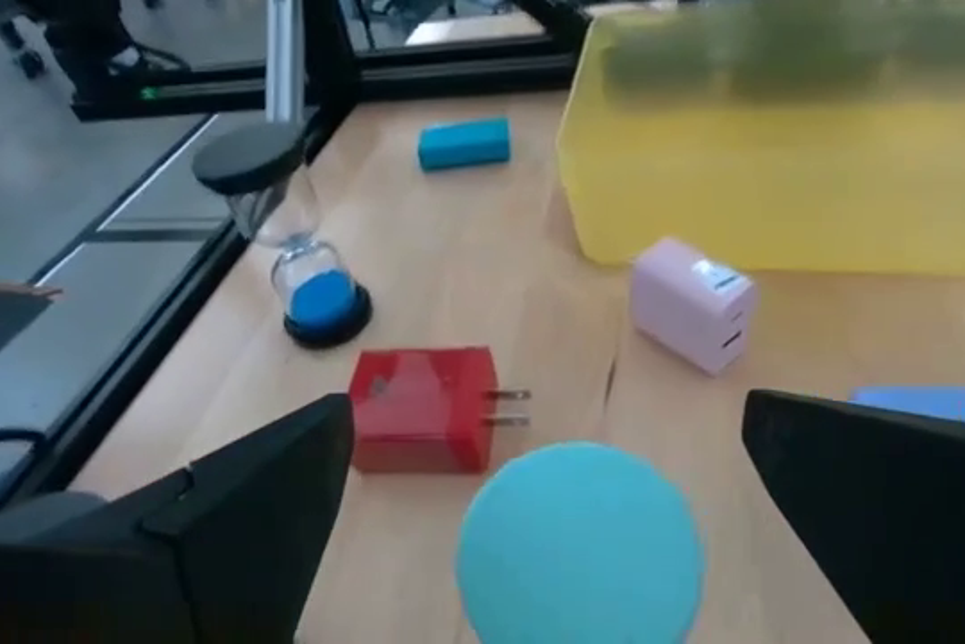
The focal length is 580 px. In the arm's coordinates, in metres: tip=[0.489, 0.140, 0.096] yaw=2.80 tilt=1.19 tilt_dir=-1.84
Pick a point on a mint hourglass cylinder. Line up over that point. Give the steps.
Mint hourglass cylinder: pixel (579, 541)
Where the gripper would land: (562, 451)
Gap right in the image ≈ 0.001 m
Gap up in the image ≈ -0.019 m
Image right, in the arm's axes = (cos(yaw), sin(yaw)) = (cos(2.80), sin(2.80)) = (-0.942, 0.335)
Image up, in the arm's axes = (-sin(yaw), cos(yaw)) = (-0.335, -0.942)
Move = gap right × image right + gap up × image up = 0.001 × (-0.942, 0.335) + (-0.019) × (-0.335, -0.942) = (0.005, 0.018) m
Target = tip + move = (0.489, 0.140) + (0.005, 0.018) = (0.494, 0.158) m
Distance to move = √(0.005² + 0.018²) = 0.019 m
Lined up to begin with (within 0.02 m)? 0.019 < 0.02, so yes
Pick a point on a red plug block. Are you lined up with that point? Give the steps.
Red plug block: pixel (424, 408)
Where the gripper would land: (562, 451)
Gap right in the image ≈ -0.054 m
Gap up in the image ≈ 0.071 m
Image right, in the arm's axes = (cos(yaw), sin(yaw)) = (cos(2.80), sin(2.80)) = (-0.942, 0.335)
Image up, in the arm's axes = (-sin(yaw), cos(yaw)) = (-0.335, -0.942)
Move = gap right × image right + gap up × image up = -0.054 × (-0.942, 0.335) + 0.071 × (-0.335, -0.942) = (0.027, -0.085) m
Target = tip + move = (0.489, 0.140) + (0.027, -0.085) = (0.516, 0.055) m
Distance to move = √(0.027² + (-0.085)²) = 0.089 m
Lined up (within 0.02 m)? 0.089 ≥ 0.02, so no
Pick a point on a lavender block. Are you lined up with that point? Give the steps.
Lavender block: pixel (692, 305)
Where the gripper would land: (562, 451)
Gap right in the image ≈ 0.053 m
Gap up in the image ≈ 0.103 m
Image right, in the arm's axes = (cos(yaw), sin(yaw)) = (cos(2.80), sin(2.80)) = (-0.942, 0.335)
Image up, in the arm's axes = (-sin(yaw), cos(yaw)) = (-0.335, -0.942)
Move = gap right × image right + gap up × image up = 0.053 × (-0.942, 0.335) + 0.103 × (-0.335, -0.942) = (-0.084, -0.079) m
Target = tip + move = (0.489, 0.140) + (-0.084, -0.079) = (0.405, 0.061) m
Distance to move = √((-0.084)² + (-0.079)²) = 0.115 m
Lined up (within 0.02 m)? 0.115 ≥ 0.02, so no
